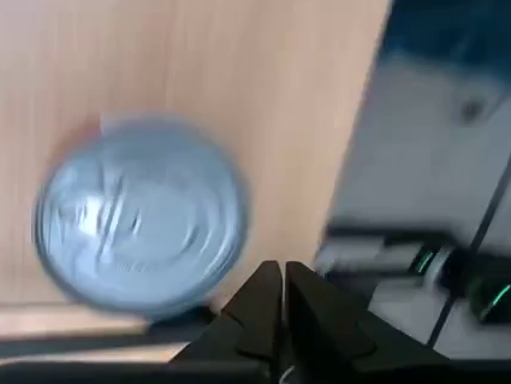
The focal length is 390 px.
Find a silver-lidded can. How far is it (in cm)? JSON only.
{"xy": [140, 218], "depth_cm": 15.3}
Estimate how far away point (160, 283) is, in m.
0.166
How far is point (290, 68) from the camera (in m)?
0.186
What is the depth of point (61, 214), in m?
0.145
